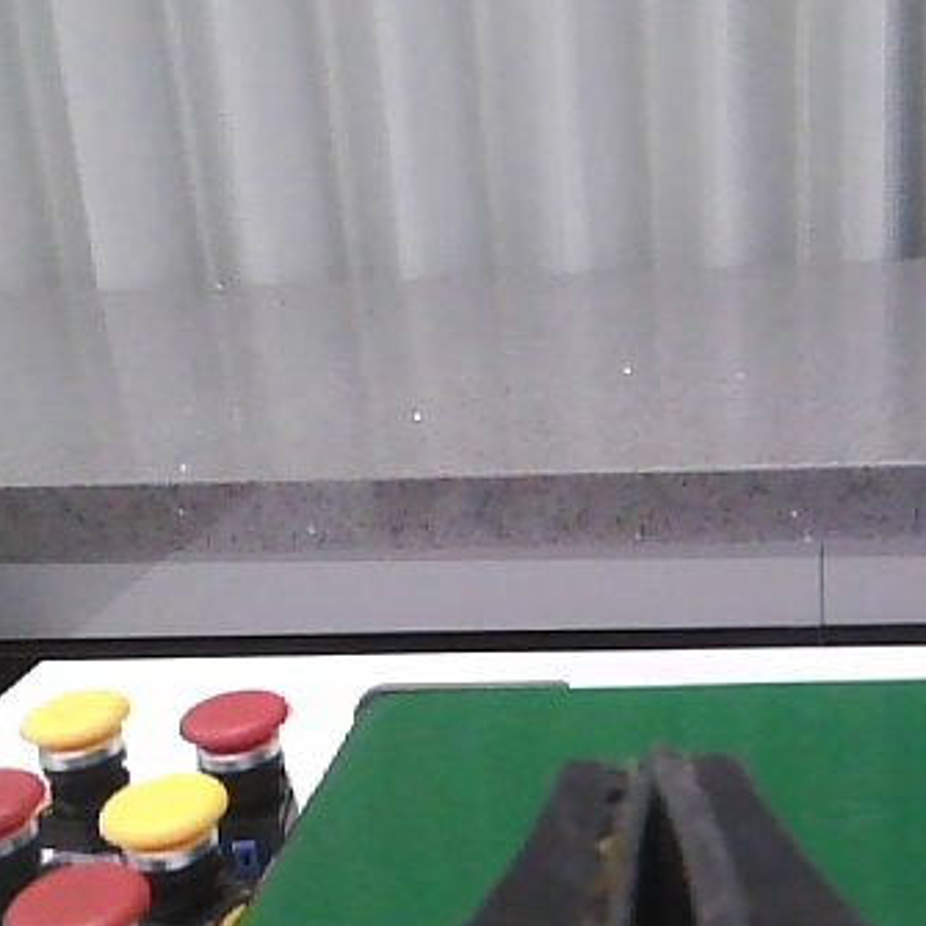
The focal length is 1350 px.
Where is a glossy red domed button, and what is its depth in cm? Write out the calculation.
Location: (81, 908)
Edges: (9, 910), (145, 910)
Apparent size = 145 - 9 = 136 px
Real size ≈ 3.7 cm
Depth = focal length * real size / apparent size = 1350 * 3.7 / 136 = 36.7 cm
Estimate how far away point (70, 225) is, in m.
1.175
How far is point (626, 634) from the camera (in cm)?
69.8
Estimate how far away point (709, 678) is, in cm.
65.2
